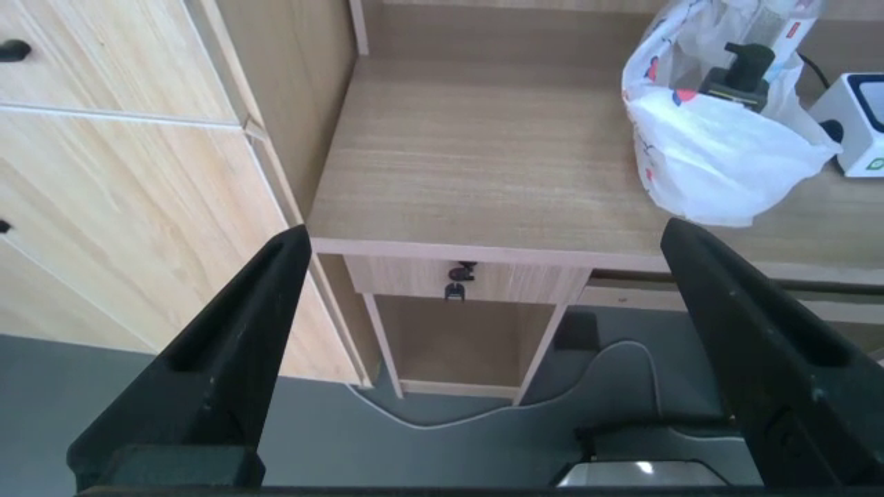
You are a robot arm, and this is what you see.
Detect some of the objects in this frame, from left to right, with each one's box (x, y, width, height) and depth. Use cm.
wooden cabinet: [0, 0, 380, 387], 46.2 cm
wooden cabinet: [367, 295, 197, 108], 105.6 cm
black plastic part: [445, 283, 20, 19], 54.3 cm
black plastic part: [448, 262, 29, 21], 51.7 cm
white plastic bag: [622, 0, 219, 226], 44.0 cm
black plastic part: [699, 43, 76, 69], 46.3 cm
black plastic part: [820, 120, 24, 24], 54.2 cm

